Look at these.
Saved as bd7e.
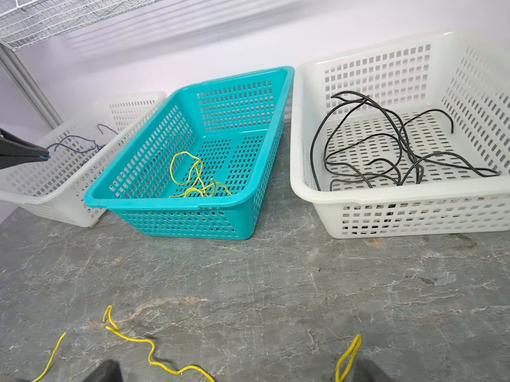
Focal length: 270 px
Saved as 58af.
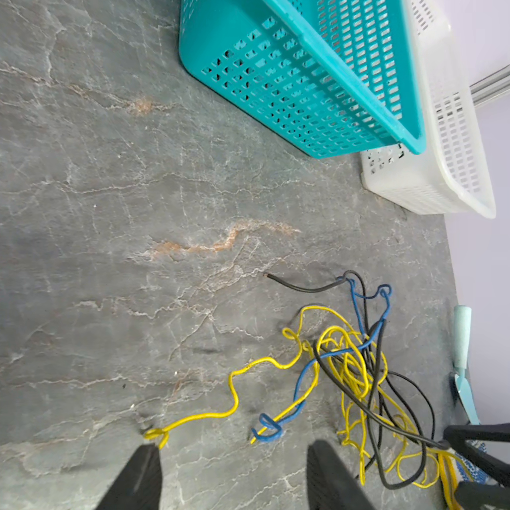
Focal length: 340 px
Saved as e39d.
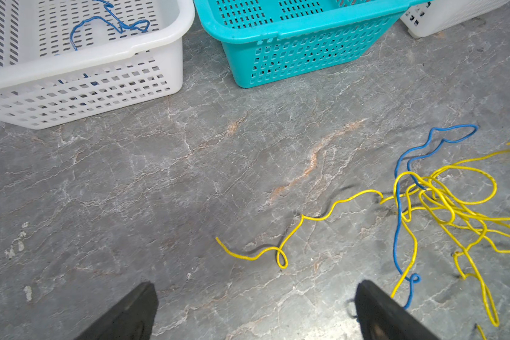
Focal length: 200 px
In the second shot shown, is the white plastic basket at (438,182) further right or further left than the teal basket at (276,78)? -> Right.
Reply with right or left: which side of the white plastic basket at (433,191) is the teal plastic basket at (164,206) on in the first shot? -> Left.
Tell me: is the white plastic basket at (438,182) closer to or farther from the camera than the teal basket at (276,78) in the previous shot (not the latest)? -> Farther.
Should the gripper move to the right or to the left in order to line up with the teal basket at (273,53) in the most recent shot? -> Right.
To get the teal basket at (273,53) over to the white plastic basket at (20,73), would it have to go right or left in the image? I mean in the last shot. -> Left.
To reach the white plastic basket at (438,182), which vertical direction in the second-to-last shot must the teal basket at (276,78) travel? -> Down.
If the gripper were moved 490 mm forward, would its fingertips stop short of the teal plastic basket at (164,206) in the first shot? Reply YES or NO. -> NO.
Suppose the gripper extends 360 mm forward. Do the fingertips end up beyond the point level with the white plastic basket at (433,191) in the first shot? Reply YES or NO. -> YES.
